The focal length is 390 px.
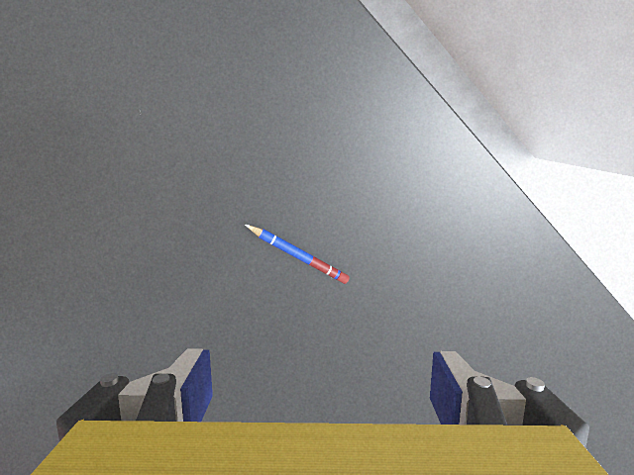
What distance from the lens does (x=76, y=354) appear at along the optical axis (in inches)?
15.27

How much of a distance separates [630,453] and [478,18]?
82.0 centimetres

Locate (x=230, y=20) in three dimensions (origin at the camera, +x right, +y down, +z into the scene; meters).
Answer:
(-0.069, -0.172, 0.305)

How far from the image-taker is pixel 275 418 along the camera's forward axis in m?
0.43

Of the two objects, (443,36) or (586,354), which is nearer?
(586,354)

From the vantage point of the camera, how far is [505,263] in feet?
1.27

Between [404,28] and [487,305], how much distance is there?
0.91 m

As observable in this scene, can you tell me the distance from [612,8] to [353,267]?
553 millimetres

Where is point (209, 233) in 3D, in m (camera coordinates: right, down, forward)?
(-0.100, -0.004, 0.358)

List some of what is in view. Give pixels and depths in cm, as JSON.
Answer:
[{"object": "pen", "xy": [299, 254], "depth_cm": 36.0}]

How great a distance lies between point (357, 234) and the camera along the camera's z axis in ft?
1.21

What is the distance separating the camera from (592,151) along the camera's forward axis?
895mm

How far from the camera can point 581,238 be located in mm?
1282

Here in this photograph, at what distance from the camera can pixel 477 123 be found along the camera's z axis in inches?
44.95

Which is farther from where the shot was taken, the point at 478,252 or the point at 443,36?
the point at 443,36

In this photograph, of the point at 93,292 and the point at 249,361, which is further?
the point at 249,361

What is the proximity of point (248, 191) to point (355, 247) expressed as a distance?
4.50 inches

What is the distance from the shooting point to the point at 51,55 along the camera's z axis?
0.30 metres
